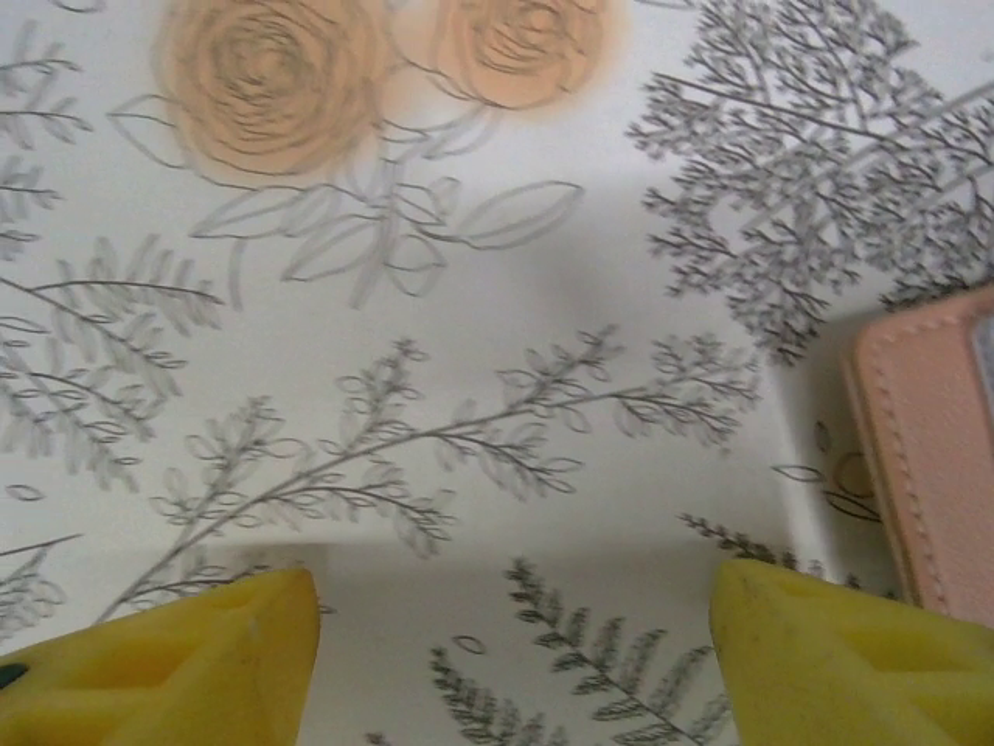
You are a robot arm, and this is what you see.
What left/right and up/down correction puts the tan wallet @ <920, 369> dead ahead of the jaws (inches)?
Answer: 2.4 to the right / 1.3 up
Estimate how much forward motion is left before the fingertips draw even with the tan wallet @ <920, 369>. Measure in inches. Leave out the unit.
Answer: 0.4
